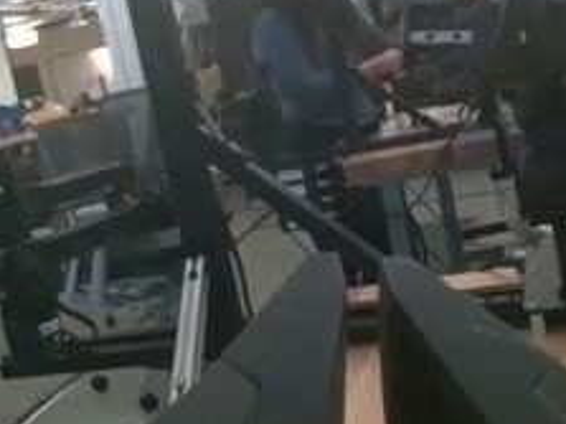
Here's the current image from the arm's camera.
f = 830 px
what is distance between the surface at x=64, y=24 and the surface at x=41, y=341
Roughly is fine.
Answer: About 432 cm, straight-line.
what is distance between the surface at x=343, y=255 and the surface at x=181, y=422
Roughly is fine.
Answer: About 74 cm, straight-line.
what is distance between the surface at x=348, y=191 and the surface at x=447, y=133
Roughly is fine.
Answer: About 29 cm, straight-line.
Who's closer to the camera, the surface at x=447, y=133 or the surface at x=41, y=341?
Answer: That would be the surface at x=41, y=341.
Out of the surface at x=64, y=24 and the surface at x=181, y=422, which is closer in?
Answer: The surface at x=181, y=422.
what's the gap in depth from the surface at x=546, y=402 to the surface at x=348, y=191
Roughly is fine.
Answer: Depth difference is 205 cm.
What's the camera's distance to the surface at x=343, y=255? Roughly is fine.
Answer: Its depth is about 80 cm.
